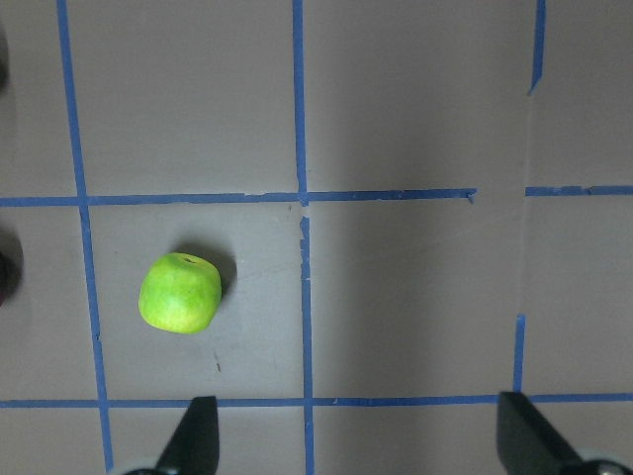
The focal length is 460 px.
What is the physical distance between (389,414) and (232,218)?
0.950 ft

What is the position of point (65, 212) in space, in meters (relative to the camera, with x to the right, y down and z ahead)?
(-0.277, -0.030, 0.502)

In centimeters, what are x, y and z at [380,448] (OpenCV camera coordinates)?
(7.2, 24.8, 54.3)

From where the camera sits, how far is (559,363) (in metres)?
0.52

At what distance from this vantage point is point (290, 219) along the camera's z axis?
499 mm

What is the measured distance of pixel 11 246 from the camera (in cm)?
50.9

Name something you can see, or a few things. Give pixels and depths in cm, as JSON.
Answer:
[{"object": "green apple", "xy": [180, 293], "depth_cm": 44.0}, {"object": "brown table", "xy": [415, 287], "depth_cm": 50.9}]

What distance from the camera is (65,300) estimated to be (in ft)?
1.70

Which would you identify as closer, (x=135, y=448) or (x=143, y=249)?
(x=143, y=249)

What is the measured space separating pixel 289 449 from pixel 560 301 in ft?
1.17

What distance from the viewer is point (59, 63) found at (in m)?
0.47

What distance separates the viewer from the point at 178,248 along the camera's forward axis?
0.51 meters

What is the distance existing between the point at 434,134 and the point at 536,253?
17.2cm

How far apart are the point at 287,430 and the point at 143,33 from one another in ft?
1.52

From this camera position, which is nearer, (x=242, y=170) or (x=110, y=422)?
(x=242, y=170)

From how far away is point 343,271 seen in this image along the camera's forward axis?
50.8 cm

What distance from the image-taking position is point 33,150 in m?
0.49

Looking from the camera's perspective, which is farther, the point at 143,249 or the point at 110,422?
the point at 110,422
